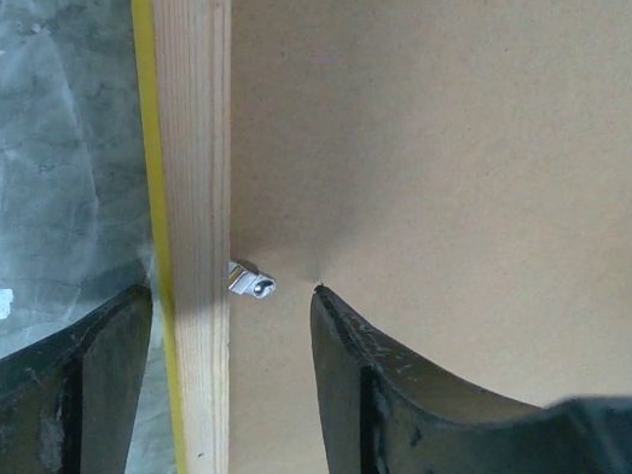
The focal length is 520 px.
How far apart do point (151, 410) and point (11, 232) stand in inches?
3.46

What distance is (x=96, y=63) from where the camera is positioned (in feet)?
0.343

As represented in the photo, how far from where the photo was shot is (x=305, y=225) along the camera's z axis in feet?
0.507

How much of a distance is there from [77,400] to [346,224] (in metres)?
0.097

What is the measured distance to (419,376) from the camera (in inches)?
3.36

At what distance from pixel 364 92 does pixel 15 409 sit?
0.356ft

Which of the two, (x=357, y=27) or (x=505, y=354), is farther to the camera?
(x=505, y=354)

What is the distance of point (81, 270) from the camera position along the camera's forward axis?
13.2cm

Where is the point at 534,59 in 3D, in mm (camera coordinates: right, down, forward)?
(62, -51, 156)

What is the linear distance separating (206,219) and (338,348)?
0.050m

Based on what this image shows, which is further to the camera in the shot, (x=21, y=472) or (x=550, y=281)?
(x=550, y=281)

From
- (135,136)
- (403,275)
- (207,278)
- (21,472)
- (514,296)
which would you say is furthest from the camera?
(514,296)

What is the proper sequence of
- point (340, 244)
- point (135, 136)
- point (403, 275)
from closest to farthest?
point (135, 136), point (340, 244), point (403, 275)

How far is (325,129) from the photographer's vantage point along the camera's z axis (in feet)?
0.456

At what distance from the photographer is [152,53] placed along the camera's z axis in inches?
4.08

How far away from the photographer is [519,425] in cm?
4.3

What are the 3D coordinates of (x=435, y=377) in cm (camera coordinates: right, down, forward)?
(1.8, 2.2, 8.5)

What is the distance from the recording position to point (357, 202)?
158mm

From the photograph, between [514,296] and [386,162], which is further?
[514,296]

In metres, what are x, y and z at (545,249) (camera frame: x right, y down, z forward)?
(0.088, 0.005, 0.215)

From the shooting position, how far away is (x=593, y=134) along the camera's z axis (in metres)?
0.187

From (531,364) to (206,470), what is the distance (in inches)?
6.54

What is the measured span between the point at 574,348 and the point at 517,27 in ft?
0.620
